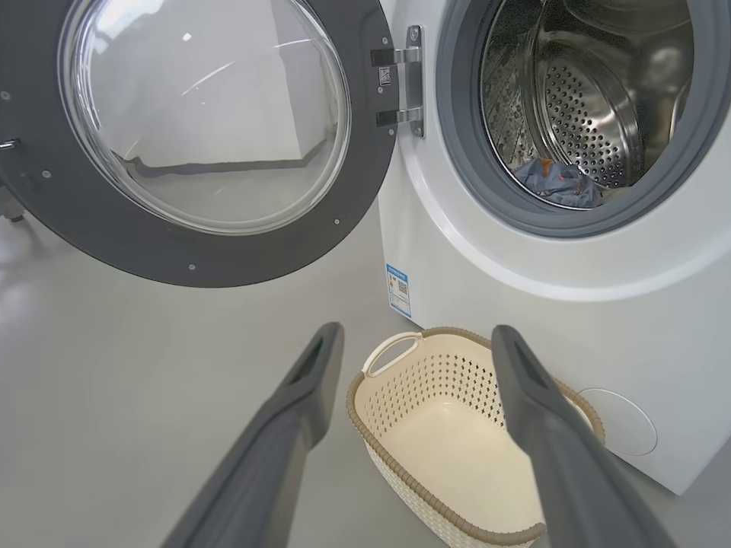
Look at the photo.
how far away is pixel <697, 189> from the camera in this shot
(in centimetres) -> 29.9 centimetres
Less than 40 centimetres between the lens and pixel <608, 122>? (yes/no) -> No
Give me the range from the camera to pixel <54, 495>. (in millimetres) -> 551 millimetres
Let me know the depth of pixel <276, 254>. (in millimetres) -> 530 millimetres
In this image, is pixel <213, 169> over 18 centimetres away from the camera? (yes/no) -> Yes
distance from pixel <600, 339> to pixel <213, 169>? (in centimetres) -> 47.0 centimetres
